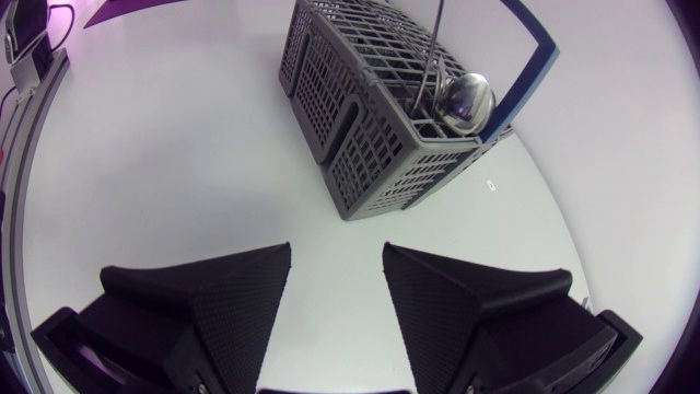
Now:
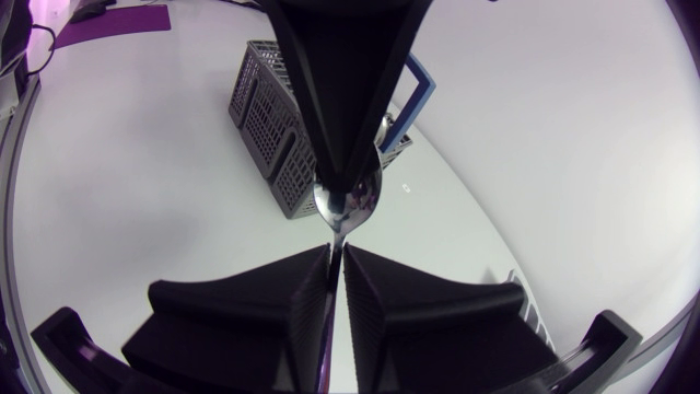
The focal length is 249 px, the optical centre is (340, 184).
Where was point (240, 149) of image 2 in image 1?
[289, 124]
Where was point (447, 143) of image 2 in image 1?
[533, 134]
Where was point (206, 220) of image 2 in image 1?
[232, 215]
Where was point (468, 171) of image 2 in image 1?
[553, 169]
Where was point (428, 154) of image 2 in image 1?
[513, 145]
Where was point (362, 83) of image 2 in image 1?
moved
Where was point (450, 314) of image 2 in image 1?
on the gripper
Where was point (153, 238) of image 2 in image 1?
[164, 234]
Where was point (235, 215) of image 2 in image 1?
[273, 210]
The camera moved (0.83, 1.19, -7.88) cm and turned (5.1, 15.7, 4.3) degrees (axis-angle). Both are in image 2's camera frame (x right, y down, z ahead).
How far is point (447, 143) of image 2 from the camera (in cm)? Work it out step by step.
In image 1: (533, 134)
Lens distortion: too large to triangulate
Depth ≈ 65.0 cm
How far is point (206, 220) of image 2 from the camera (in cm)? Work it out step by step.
In image 1: (232, 215)
Lens distortion: too large to triangulate
Depth ≈ 23.6 cm
